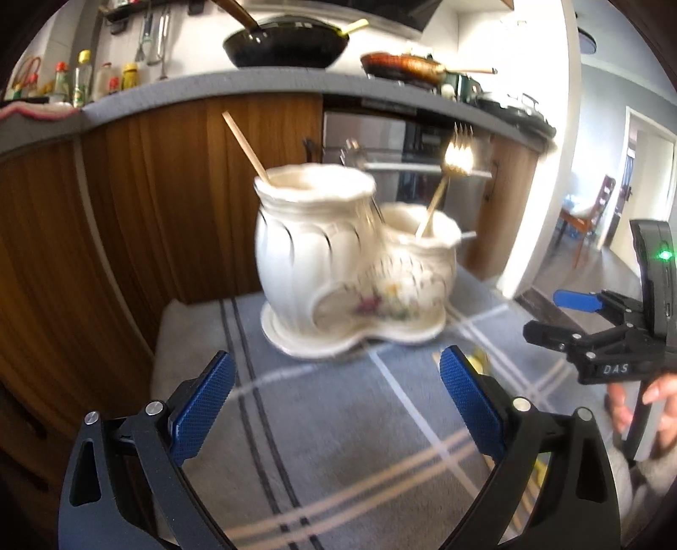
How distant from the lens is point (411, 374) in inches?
8.82

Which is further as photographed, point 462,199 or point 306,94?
point 462,199

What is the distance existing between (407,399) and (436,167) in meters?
0.556

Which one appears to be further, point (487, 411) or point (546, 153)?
point (546, 153)

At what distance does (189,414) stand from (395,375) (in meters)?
0.191

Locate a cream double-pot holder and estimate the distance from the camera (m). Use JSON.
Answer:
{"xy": [339, 262], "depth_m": 0.167}

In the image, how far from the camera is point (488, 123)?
57.6cm

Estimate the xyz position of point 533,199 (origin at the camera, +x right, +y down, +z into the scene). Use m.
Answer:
(0.899, -0.367, 0.916)

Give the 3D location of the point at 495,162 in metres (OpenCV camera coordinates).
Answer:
(0.535, -0.400, 0.708)

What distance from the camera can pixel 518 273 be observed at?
1.095 metres

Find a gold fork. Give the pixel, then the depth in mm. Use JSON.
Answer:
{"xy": [455, 154], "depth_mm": 231}

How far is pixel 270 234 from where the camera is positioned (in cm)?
16.5

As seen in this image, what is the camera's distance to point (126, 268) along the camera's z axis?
39.8 cm

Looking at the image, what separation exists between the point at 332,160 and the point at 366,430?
477mm

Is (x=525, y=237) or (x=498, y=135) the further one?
(x=525, y=237)

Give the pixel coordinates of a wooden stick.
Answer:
(246, 145)

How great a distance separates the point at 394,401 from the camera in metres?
0.200

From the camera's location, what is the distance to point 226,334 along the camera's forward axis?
0.243 m

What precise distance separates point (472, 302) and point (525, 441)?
296mm

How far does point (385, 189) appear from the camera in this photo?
1.925 ft
